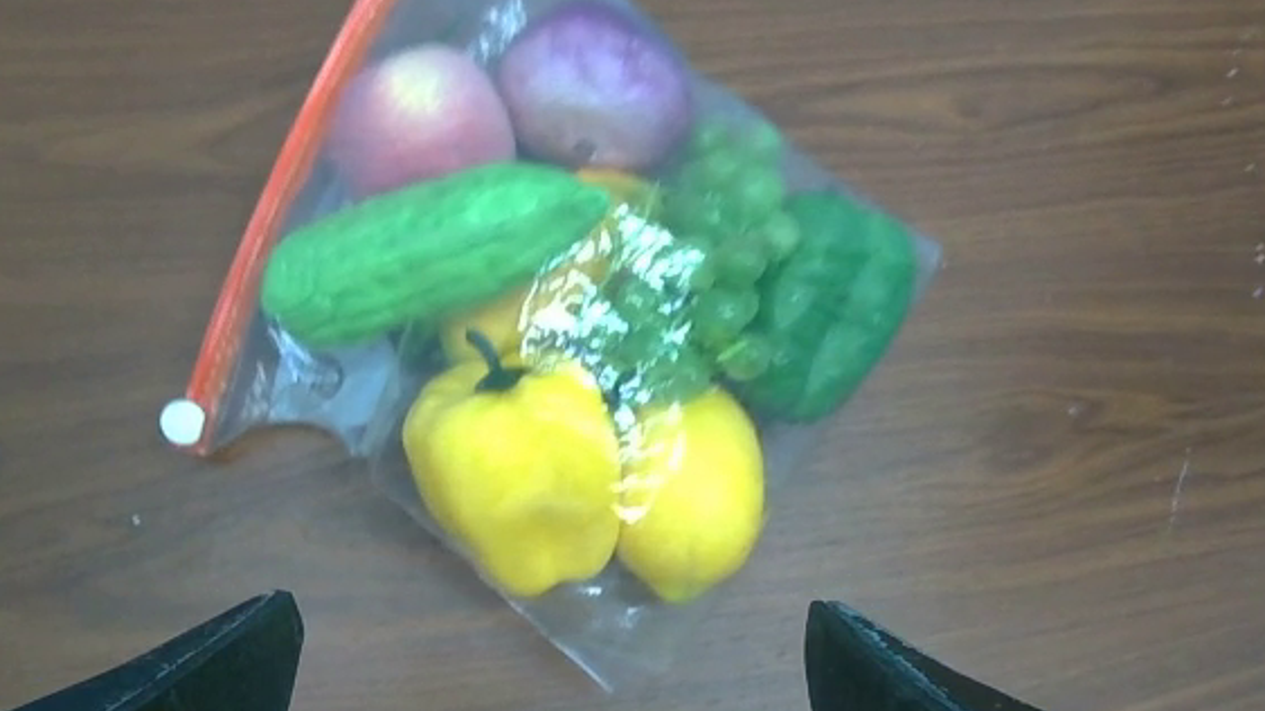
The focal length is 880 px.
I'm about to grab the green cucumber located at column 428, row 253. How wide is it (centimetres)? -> About 4.5 centimetres
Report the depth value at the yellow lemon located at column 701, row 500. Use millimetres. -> About 316 millimetres
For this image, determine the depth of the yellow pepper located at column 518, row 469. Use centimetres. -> About 28.7 centimetres
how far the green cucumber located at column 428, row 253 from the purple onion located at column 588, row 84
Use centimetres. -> About 9.3 centimetres
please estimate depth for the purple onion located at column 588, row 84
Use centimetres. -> About 32.2 centimetres
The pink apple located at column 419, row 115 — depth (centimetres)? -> About 31.2 centimetres
